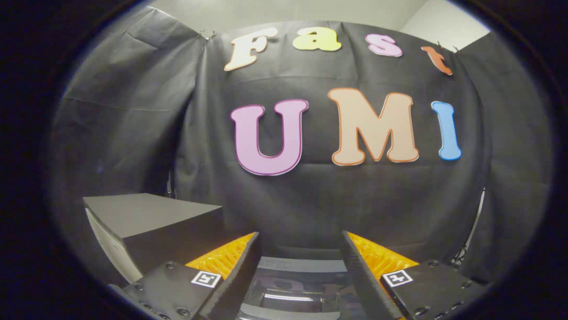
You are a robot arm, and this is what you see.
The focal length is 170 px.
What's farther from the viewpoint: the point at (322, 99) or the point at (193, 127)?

The point at (193, 127), it's more distant.

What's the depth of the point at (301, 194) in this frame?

22.1 inches, roughly.

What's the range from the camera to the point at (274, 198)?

I'd estimate 23.2 inches.

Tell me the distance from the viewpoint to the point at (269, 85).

Approximately 23.6 inches.

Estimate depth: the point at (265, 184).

It's 23.6 inches away.

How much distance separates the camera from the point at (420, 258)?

Looks like 17.1 inches.

